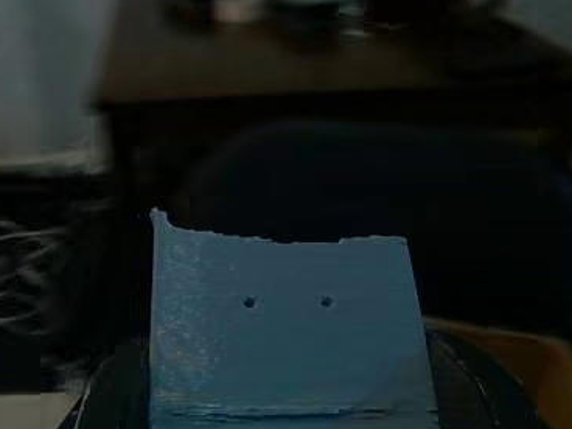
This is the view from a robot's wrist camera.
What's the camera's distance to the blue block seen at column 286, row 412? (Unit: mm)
83 millimeters.

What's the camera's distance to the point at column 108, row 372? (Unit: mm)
88 millimeters.

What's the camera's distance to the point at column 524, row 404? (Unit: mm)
84 millimeters.

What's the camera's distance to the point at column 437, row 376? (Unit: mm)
91 millimeters.

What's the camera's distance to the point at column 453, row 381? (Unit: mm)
90 millimeters.

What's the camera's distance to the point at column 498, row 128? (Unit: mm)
895 millimeters.

